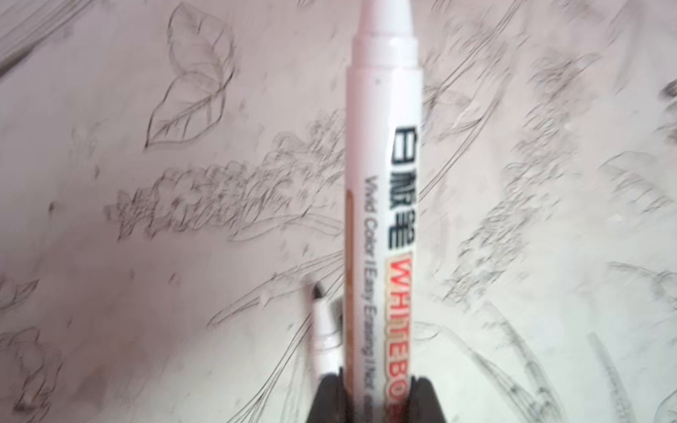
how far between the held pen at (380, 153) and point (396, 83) Approx. 0.011 metres
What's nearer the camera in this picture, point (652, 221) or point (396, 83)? Point (396, 83)
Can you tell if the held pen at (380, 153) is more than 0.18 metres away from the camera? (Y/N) N
